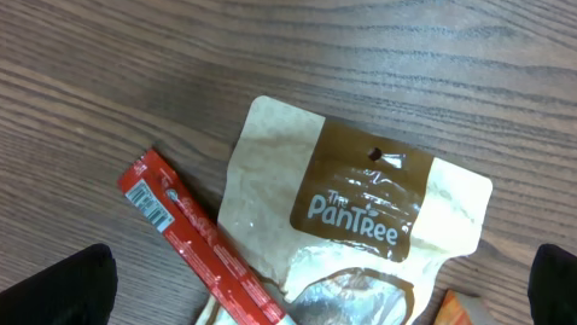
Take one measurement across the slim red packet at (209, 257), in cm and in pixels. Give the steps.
True span ≈ 2.7 cm
Edge pixels: (194, 271), (228, 241)
Apparent span = √((228 − 194)² + (271 − 241)²) = 45 px
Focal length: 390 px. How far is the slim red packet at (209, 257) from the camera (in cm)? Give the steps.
Distance = focal length × true span ÷ apparent span = 390 × 2.7 ÷ 45 = 23.4 cm
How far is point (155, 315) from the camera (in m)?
0.256
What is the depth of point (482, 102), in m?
0.235
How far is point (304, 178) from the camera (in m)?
0.223
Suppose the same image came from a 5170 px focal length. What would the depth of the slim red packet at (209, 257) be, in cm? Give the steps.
Distance = focal length × true span ÷ apparent span = 5170 × 2.7 ÷ 45 = 310.2 cm
